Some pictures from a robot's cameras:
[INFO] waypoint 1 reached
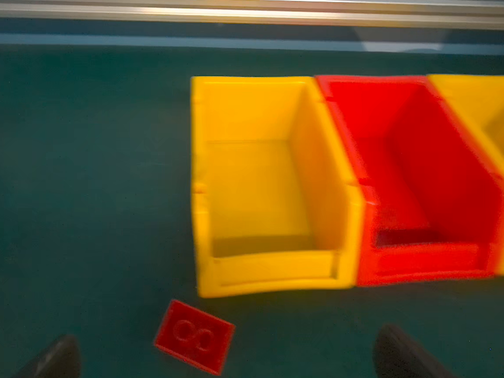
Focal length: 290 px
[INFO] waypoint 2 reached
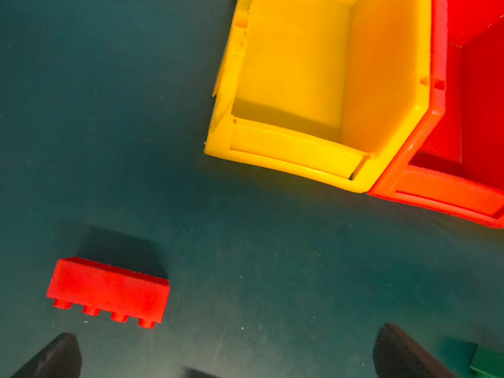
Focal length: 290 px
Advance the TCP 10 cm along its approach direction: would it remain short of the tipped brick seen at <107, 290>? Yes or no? No.
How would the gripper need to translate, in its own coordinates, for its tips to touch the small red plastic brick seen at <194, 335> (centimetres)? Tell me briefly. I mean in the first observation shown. Roughly 2.2 cm to the left, 11.7 cm down and 7.5 cm forward.
